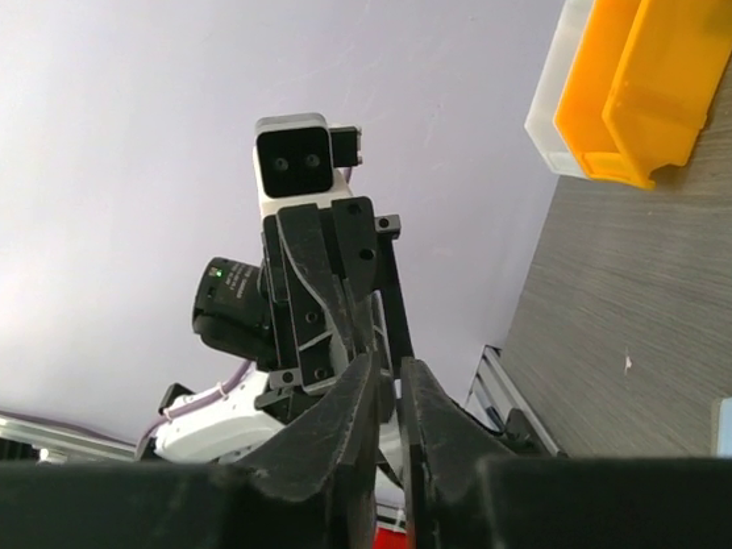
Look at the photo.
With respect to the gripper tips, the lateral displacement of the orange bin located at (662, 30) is 0.188 meters right.
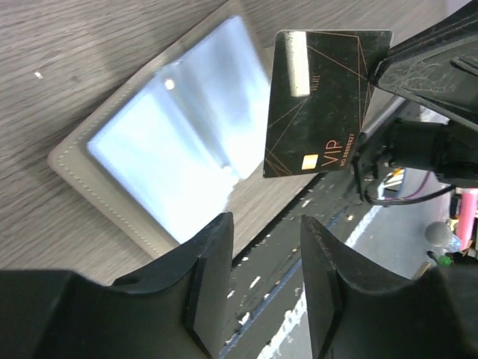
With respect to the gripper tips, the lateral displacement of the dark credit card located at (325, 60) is 0.027 meters right.
